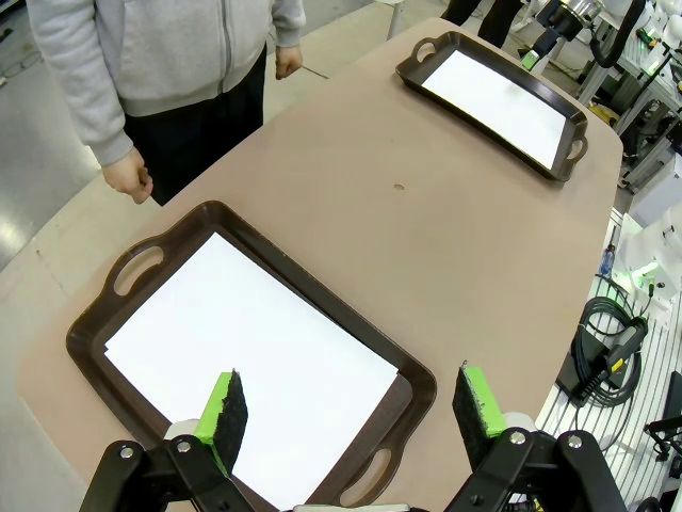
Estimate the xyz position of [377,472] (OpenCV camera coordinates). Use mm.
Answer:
(36, 231, 406)

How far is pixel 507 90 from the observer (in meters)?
0.738

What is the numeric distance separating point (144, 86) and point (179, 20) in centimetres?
12.0

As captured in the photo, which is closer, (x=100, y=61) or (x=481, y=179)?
(x=100, y=61)

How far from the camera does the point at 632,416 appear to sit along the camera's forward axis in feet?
2.023

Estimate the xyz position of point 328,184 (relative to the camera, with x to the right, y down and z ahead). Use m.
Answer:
(-0.027, -0.133, 0.561)

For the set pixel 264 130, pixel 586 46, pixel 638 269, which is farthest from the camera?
pixel 586 46

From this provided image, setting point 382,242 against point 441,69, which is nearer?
point 382,242

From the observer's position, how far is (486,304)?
517 mm

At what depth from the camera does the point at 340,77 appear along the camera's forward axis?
673 millimetres

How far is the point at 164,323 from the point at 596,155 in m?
0.896

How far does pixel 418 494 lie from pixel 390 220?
372 millimetres

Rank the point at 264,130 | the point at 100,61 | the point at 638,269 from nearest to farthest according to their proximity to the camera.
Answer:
1. the point at 100,61
2. the point at 264,130
3. the point at 638,269

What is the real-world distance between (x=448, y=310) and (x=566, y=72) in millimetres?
3024

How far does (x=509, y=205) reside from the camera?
600 mm

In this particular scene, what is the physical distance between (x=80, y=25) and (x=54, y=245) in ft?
4.309

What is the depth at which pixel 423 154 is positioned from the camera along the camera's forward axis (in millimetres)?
617

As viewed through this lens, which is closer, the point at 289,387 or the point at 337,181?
the point at 289,387

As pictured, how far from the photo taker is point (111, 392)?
0.391 metres

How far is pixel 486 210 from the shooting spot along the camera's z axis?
0.587 m

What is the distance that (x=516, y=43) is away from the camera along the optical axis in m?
2.532

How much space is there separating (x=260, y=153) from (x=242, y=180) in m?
0.061

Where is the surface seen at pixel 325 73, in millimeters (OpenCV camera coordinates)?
(-117, -1089, 1903)
